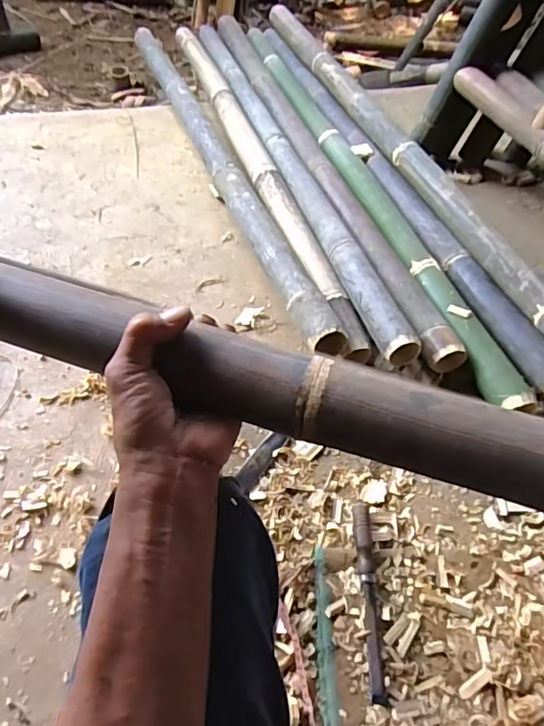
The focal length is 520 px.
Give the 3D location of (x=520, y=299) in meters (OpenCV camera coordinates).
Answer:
(0.437, -0.111, 0.918)

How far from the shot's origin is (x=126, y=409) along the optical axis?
32.8cm

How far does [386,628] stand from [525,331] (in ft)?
1.80

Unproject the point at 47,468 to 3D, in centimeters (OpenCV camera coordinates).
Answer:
(-34.3, 16.1, 79.2)

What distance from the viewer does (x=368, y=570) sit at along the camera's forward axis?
710 millimetres

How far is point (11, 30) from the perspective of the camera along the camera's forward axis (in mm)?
2043

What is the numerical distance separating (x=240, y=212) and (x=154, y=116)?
630mm

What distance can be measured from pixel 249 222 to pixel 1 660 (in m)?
0.83

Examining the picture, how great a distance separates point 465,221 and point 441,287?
156mm

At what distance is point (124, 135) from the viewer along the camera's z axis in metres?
1.42

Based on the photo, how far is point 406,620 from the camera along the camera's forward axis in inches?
26.87

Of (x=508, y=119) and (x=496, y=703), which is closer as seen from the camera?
(x=496, y=703)

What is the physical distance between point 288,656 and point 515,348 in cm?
62.5

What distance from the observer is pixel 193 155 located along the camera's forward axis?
134.7 centimetres

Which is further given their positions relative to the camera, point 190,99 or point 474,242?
point 190,99

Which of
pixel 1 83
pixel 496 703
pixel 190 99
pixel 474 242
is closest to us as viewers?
pixel 496 703

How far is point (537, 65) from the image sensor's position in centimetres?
118.6

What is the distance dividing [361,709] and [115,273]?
86.0 centimetres

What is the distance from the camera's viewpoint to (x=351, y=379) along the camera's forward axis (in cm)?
33.7

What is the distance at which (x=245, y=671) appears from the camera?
34.0cm

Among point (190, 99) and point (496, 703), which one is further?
point (190, 99)

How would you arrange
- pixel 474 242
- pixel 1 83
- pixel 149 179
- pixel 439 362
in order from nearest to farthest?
pixel 439 362
pixel 474 242
pixel 149 179
pixel 1 83

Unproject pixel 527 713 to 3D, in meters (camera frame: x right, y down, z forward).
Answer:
(0.304, 0.416, 0.616)
